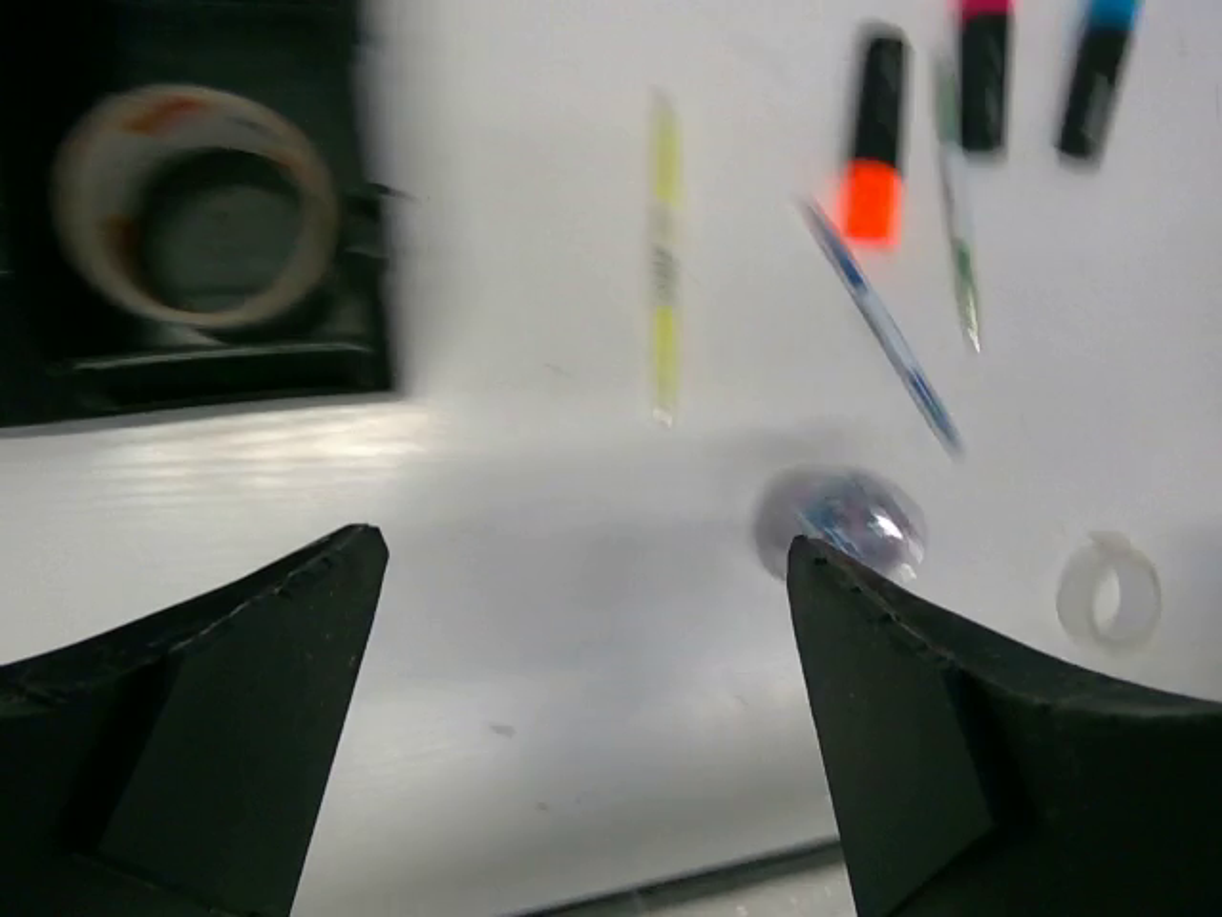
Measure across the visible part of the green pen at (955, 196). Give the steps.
Physical size: about 15.0 cm
Edge pixels: (942, 58), (970, 345)
Size in the image = sqrt((970 - 942)^2 + (345 - 58)^2) = 288 px
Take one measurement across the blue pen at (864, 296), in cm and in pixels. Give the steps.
Physical size: about 15.0 cm
Edge pixels: (807, 202), (959, 452)
Size in the image = sqrt((959 - 807)^2 + (452 - 202)^2) = 293 px
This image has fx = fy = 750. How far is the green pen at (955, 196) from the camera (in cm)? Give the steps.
Distance from the camera = focal length * physical size / size in the image = 750 * 15.0 / 288 = 39.1 cm
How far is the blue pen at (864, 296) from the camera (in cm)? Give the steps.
Distance from the camera = focal length * physical size / size in the image = 750 * 15.0 / 293 = 38.4 cm
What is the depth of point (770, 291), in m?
0.362
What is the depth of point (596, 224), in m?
0.341
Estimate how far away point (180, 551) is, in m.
0.299
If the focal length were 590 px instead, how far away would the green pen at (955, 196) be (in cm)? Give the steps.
Distance from the camera = focal length * physical size / size in the image = 590 * 15.0 / 288 = 30.7 cm
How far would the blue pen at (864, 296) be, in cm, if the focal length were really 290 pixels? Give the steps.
Distance from the camera = focal length * physical size / size in the image = 290 * 15.0 / 293 = 14.8 cm
